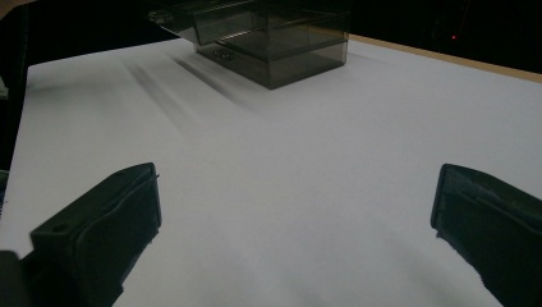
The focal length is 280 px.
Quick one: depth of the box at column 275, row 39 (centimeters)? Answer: approximately 31.2 centimeters
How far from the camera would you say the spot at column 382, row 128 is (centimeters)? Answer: approximately 25.6 centimeters
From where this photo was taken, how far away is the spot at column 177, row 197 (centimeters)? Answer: approximately 19.6 centimeters
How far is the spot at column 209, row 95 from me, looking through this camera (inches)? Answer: approximately 13.3 inches
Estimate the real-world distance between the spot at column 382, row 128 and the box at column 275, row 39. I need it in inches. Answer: approximately 6.1 inches
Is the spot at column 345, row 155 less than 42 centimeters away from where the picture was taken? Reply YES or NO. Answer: YES
